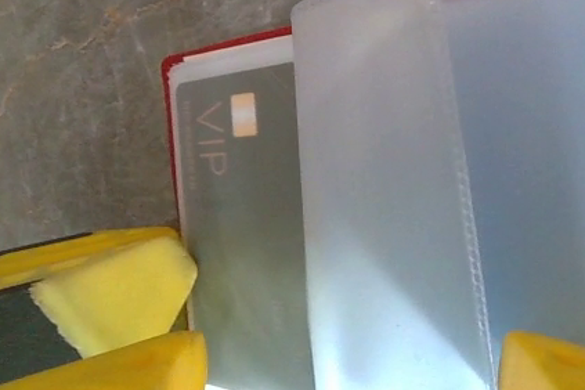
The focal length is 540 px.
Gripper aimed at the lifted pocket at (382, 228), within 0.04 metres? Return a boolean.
True
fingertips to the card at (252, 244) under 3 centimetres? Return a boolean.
False
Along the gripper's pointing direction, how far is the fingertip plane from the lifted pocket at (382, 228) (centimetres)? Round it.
1
